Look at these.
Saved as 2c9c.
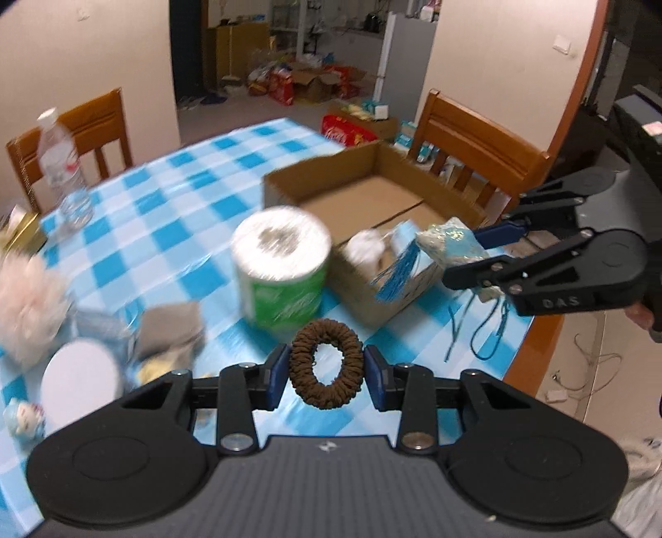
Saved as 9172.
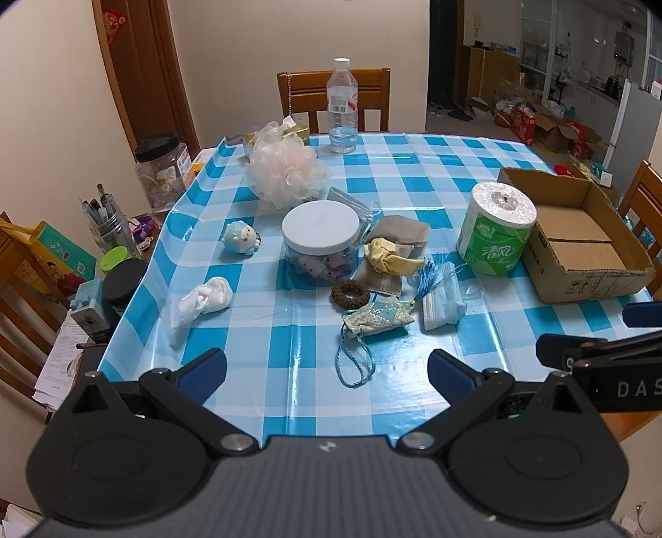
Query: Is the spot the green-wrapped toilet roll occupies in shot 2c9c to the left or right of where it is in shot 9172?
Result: left
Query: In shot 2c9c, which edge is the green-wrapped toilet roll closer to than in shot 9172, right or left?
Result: left
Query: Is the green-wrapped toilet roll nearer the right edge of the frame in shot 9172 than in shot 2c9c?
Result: yes
